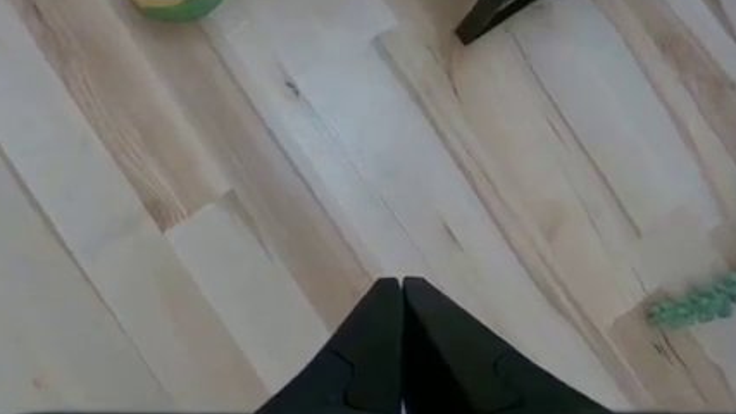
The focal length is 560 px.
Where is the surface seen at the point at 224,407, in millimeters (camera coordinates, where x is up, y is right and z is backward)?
(-107, -76, -291)

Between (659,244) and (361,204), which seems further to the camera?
(659,244)

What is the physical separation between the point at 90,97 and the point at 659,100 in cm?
33.4

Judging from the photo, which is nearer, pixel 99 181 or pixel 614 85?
pixel 99 181

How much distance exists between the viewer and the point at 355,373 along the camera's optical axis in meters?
0.066

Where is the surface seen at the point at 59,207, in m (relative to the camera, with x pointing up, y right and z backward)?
(-0.001, -0.163, -0.287)

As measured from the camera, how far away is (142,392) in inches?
11.22

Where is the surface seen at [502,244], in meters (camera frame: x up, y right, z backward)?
(-0.022, 0.077, -0.324)

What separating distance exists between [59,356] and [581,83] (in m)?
0.332

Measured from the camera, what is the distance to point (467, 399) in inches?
2.48

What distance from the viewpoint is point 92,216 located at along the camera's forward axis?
0.948 feet

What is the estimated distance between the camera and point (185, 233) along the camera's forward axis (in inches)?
11.66

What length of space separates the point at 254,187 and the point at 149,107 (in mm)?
72

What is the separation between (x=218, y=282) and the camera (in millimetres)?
296

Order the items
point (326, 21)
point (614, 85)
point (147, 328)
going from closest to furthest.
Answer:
point (147, 328)
point (326, 21)
point (614, 85)

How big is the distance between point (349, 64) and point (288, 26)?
4.0 centimetres

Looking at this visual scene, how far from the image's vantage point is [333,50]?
0.319 meters

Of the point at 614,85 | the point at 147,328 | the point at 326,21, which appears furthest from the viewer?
the point at 614,85

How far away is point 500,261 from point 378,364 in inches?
10.45

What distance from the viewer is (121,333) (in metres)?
0.286

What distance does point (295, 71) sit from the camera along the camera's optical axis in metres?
0.314
